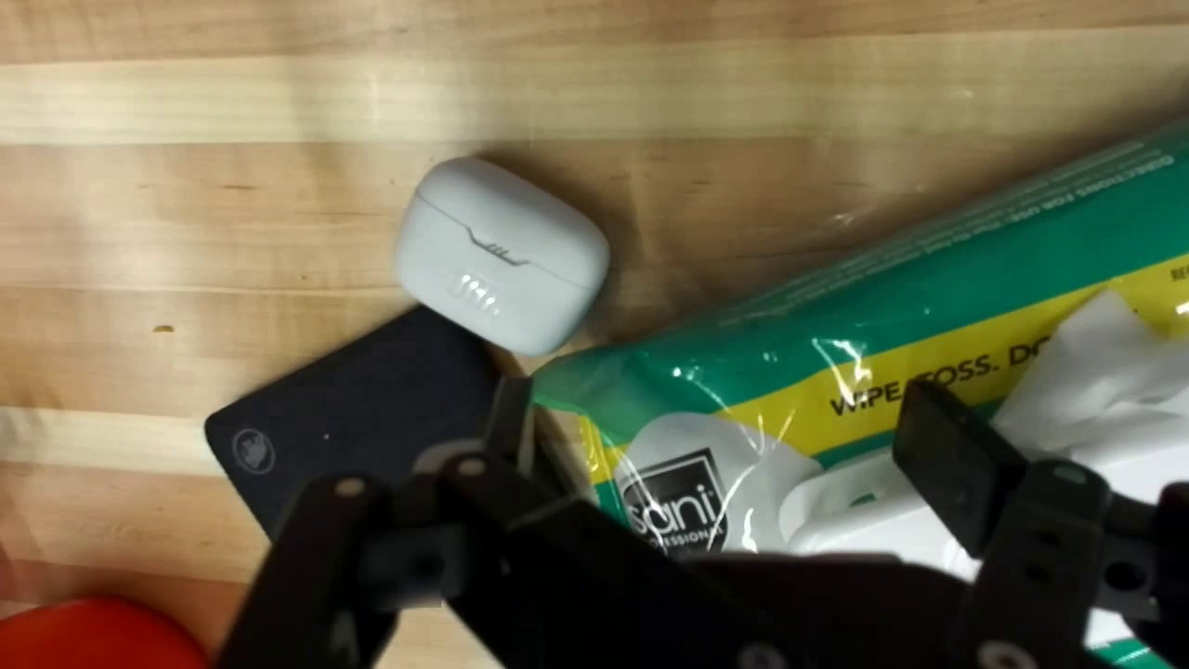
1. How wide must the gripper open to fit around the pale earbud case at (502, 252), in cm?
6.0cm
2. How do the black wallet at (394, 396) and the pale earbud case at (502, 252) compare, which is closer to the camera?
the pale earbud case
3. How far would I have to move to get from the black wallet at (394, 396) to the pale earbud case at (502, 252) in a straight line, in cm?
7.1cm
